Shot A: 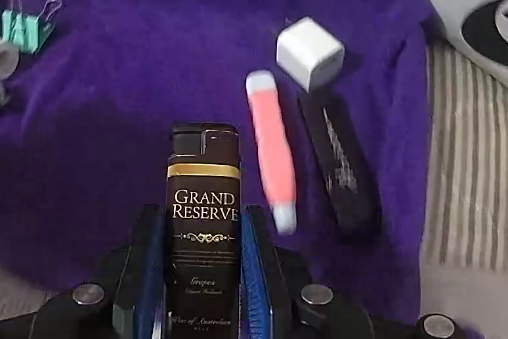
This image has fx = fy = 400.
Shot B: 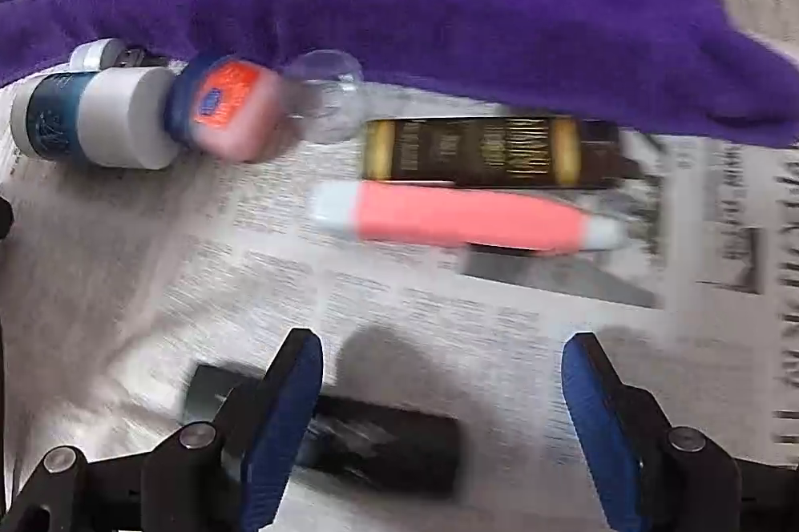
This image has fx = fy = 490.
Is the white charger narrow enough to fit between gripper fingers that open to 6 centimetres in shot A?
Yes
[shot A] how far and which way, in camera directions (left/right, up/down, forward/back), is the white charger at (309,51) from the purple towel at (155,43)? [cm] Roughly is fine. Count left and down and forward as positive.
-9, 1, -5
